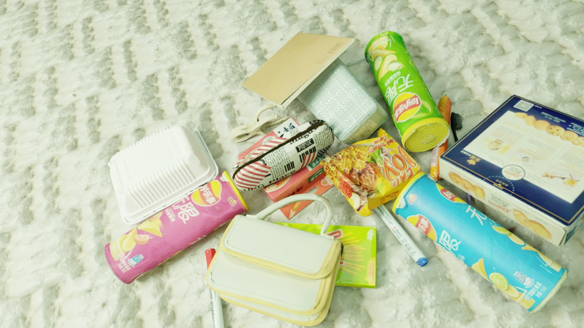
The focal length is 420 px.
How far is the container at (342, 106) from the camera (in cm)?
66.5
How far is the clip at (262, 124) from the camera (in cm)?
70.8
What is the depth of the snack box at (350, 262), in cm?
59.9
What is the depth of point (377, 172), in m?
0.605
